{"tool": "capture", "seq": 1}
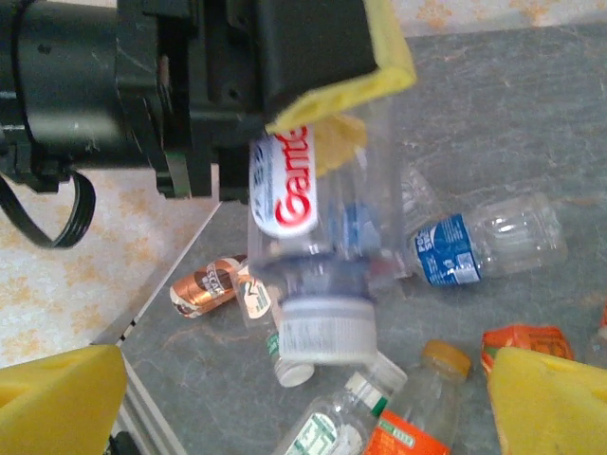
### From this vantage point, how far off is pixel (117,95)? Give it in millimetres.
Approximately 116 mm.

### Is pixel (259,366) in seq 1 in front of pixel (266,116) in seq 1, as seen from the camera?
No.

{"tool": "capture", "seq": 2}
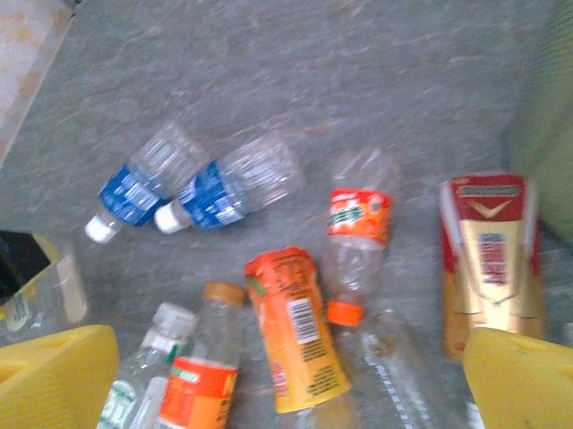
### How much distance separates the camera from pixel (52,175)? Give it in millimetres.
508 mm or so.

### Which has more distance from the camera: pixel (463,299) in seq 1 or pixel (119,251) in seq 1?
The farther one is pixel (119,251) in seq 1.

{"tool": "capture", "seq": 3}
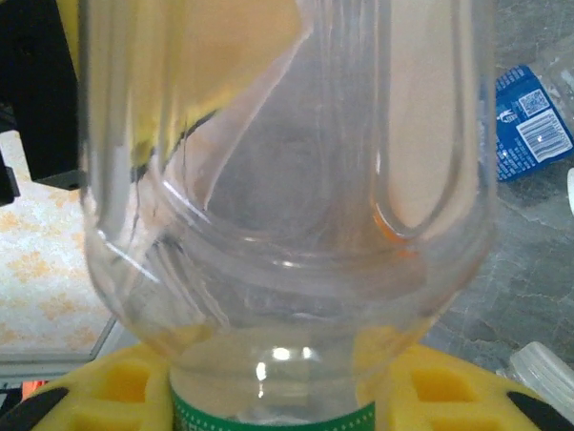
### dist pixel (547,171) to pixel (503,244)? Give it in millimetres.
I get 57 mm.

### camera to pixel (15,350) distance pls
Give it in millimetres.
Close to 606 mm.

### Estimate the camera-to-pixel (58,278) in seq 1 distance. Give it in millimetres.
Maybe 601 mm.

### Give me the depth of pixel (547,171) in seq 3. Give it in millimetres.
That's 250 mm.

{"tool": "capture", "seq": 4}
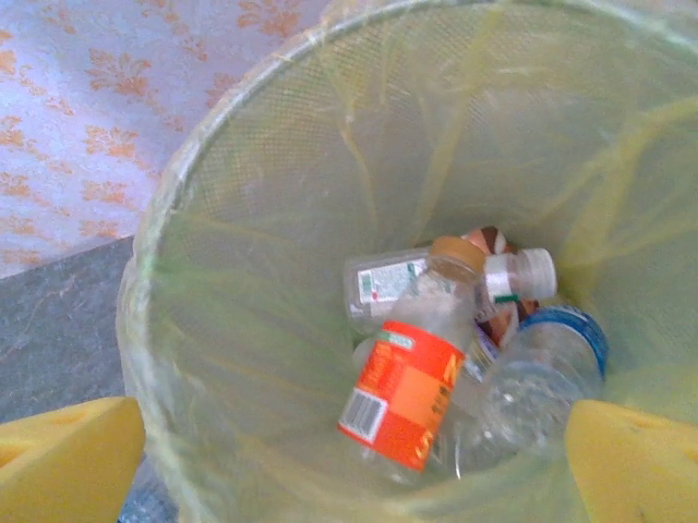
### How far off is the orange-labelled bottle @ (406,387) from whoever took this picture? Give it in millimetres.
The orange-labelled bottle @ (406,387) sits about 253 mm away.

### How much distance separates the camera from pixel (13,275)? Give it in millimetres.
Maybe 647 mm.

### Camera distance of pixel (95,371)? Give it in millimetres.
542 mm from the camera.

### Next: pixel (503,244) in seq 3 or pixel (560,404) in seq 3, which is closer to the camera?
Pixel (560,404) in seq 3 is nearer.

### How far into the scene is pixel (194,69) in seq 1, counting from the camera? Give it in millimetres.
It's roughly 100 mm from the lens.

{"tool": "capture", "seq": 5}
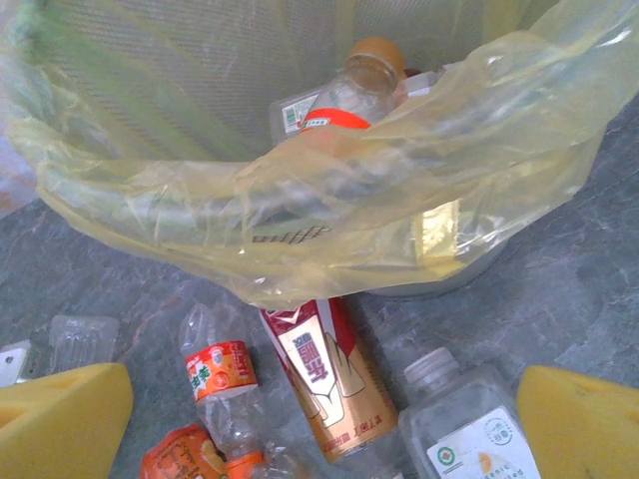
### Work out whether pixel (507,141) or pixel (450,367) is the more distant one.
Pixel (450,367), it's more distant.

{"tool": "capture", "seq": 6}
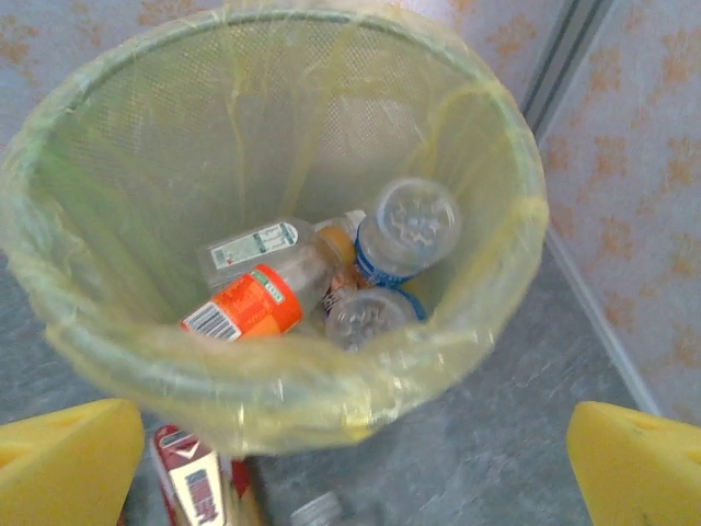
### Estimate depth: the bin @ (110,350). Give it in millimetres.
The bin @ (110,350) sits about 157 mm away.

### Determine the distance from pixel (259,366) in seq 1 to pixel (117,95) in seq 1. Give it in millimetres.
Somewhere around 400 mm.

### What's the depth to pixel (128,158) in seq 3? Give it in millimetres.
I'd say 91 mm.

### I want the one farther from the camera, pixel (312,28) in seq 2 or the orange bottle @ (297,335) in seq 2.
The more distant is pixel (312,28) in seq 2.

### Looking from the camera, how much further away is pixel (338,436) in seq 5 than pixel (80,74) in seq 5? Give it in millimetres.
Around 89 mm, I think.

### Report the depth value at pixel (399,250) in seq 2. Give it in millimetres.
Depth: 328 mm.

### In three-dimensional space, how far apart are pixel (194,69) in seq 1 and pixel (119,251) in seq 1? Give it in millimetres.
My estimate is 640 mm.

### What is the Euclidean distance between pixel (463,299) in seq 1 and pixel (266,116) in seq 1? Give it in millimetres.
Estimated: 325 mm.

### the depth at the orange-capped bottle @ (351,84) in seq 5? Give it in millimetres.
Its depth is about 281 mm.

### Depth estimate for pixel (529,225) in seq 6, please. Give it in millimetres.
Estimated at 197 mm.

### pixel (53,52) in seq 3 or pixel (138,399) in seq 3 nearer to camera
The nearer one is pixel (138,399) in seq 3.

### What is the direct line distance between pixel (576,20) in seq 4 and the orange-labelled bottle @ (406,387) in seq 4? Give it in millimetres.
About 204 mm, straight-line.

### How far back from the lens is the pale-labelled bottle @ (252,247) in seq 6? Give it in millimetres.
Around 378 mm.

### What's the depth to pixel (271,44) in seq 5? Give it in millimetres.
Approximately 311 mm.

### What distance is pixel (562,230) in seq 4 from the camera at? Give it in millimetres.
Roughly 321 mm from the viewpoint.

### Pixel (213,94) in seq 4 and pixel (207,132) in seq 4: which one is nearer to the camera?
Pixel (207,132) in seq 4 is the nearer one.

